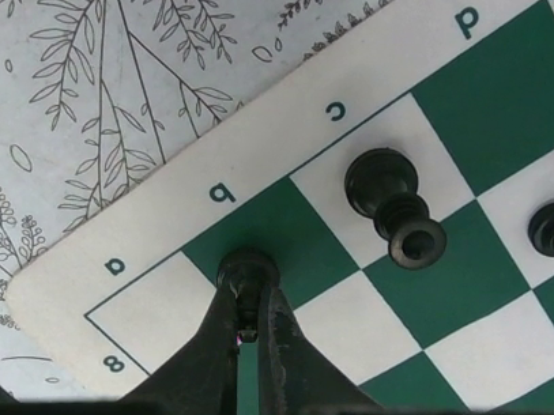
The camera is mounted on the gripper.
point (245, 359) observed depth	0.093 metres
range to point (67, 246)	0.162 metres
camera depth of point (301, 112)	0.149 metres
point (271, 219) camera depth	0.162 metres
